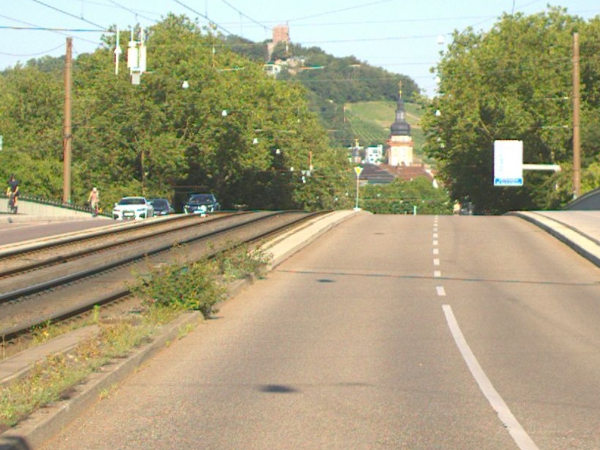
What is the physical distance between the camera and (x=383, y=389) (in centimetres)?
2222

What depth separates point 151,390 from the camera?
70.7 ft

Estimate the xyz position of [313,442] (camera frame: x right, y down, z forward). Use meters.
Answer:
(0.09, 1.45, 17.11)

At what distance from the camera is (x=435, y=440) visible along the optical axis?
17.4 m

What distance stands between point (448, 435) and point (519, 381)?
5221mm

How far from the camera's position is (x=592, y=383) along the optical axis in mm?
22754

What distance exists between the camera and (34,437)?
15944 millimetres

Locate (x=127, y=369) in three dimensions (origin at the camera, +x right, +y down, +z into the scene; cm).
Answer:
(-150, 124, 2213)

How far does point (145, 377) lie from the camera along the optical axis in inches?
886

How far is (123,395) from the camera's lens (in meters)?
20.3

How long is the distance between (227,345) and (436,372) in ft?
14.8

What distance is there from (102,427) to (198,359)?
7.72 metres

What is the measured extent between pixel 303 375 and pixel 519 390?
8.05 feet

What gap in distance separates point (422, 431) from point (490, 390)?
3.87 m

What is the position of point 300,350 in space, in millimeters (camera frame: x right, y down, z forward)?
(7, 1342, 27487)

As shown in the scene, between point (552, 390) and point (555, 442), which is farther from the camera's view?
point (552, 390)

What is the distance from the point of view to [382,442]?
56.0 ft

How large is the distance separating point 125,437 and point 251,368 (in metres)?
7.20

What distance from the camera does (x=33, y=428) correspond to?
1623cm
